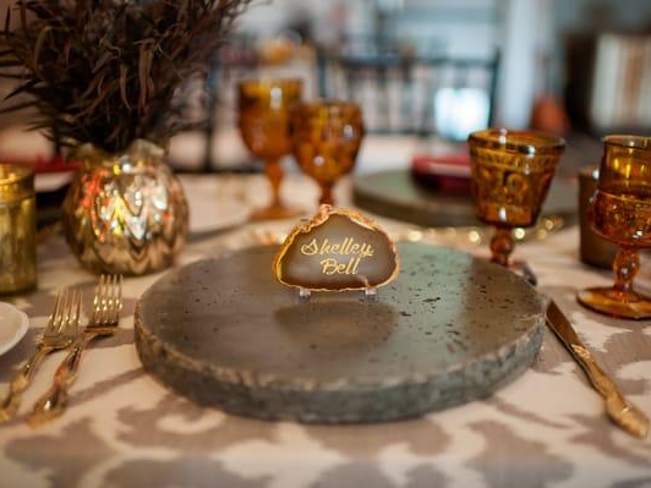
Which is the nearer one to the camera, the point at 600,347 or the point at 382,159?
the point at 600,347

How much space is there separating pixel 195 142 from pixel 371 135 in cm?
73

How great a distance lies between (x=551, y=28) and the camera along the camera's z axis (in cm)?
420

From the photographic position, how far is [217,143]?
239cm

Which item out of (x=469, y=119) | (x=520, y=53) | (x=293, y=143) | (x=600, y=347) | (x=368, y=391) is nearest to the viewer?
(x=368, y=391)

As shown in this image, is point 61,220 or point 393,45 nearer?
point 61,220

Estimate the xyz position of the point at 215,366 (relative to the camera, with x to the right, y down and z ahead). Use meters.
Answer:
(-0.09, 0.10, 0.52)

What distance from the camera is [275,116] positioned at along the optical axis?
116 cm

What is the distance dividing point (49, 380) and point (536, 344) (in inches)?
18.2

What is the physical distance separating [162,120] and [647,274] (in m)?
0.72

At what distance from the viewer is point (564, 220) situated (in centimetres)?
109

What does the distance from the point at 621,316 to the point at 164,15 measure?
0.66 m

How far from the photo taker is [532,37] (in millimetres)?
4042

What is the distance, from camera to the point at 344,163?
1050 mm

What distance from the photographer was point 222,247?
1.01m

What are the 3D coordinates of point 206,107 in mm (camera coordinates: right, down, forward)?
(-190, -218, 995)

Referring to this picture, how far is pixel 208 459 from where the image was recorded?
0.48 m

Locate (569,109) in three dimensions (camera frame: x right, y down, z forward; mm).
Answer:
(1639, -904, 4210)

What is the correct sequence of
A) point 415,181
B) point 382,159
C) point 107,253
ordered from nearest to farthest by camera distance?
point 107,253, point 415,181, point 382,159

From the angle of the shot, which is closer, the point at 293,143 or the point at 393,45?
the point at 293,143

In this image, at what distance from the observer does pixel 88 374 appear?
59 cm

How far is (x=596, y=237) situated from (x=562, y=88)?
3725 millimetres

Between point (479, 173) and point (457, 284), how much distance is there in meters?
0.20
